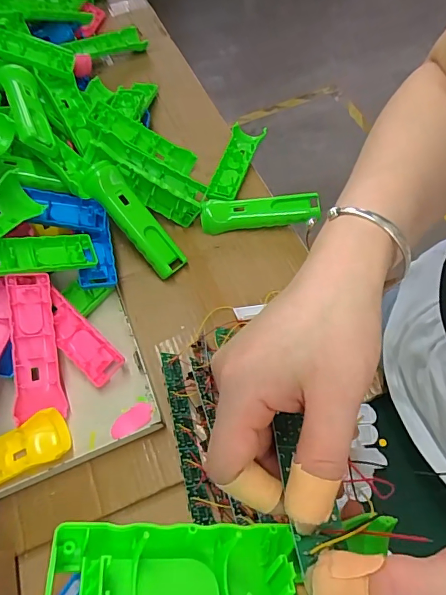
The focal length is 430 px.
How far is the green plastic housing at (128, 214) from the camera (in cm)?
52.3
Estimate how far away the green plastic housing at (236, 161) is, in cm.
62.3
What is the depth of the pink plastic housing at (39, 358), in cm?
44.6
